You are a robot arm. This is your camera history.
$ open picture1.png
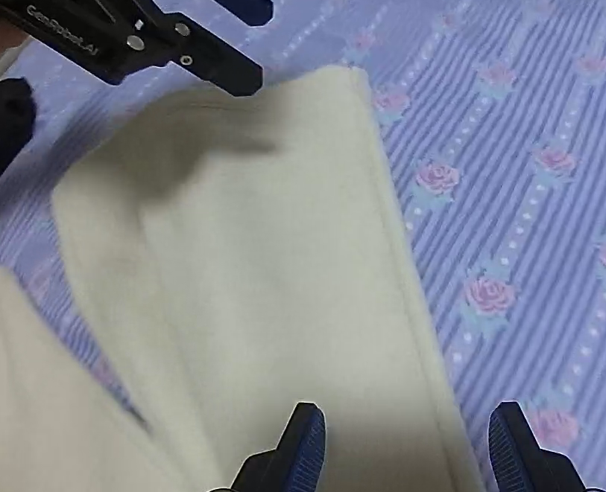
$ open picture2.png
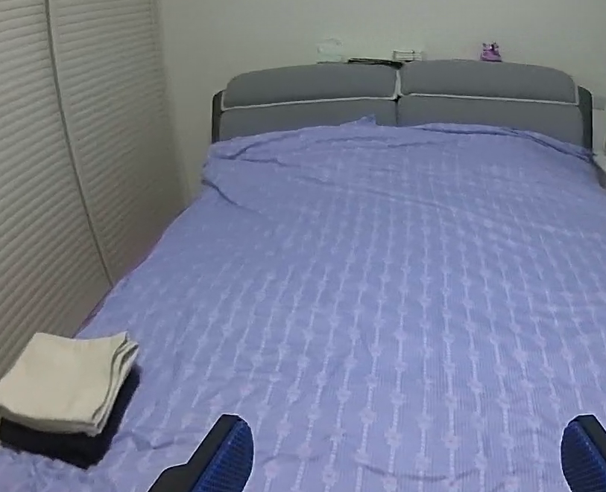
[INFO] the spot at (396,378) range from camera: 0.819 metres
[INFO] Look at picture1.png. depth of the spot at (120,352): 0.201 metres
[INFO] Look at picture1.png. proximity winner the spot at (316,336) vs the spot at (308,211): the spot at (316,336)
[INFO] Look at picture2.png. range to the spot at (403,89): 2.013 metres
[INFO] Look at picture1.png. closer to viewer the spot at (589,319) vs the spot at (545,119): the spot at (589,319)
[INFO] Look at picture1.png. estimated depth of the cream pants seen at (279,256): 0.203 metres
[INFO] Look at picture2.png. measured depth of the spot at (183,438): 0.758 metres
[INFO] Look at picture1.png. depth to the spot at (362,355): 0.172 metres
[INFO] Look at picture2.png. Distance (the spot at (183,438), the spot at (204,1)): 2.264 metres
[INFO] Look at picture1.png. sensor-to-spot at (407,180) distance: 0.209 metres
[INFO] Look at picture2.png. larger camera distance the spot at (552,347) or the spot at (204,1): the spot at (204,1)
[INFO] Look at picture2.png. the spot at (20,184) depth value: 1.533 metres
